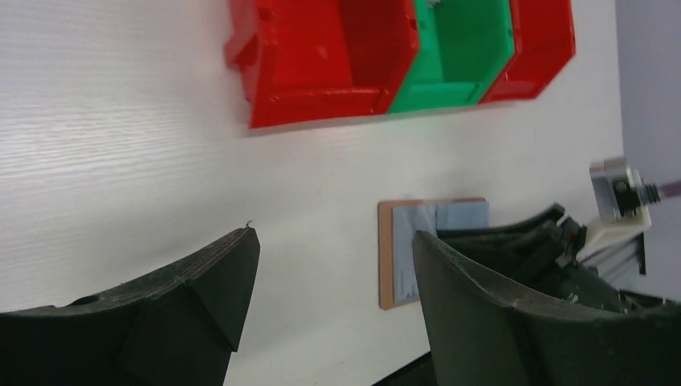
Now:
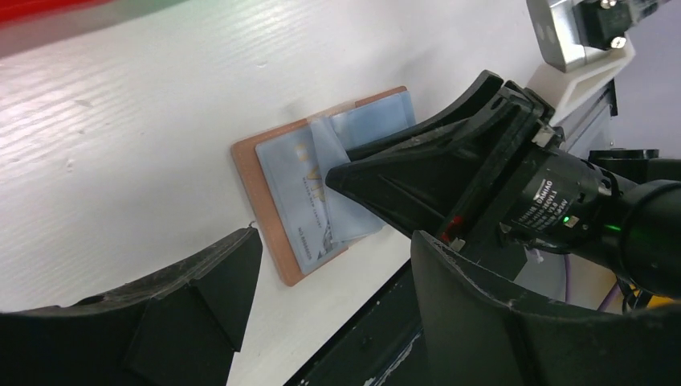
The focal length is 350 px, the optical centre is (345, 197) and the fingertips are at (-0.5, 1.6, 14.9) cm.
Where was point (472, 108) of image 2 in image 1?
[526, 228]
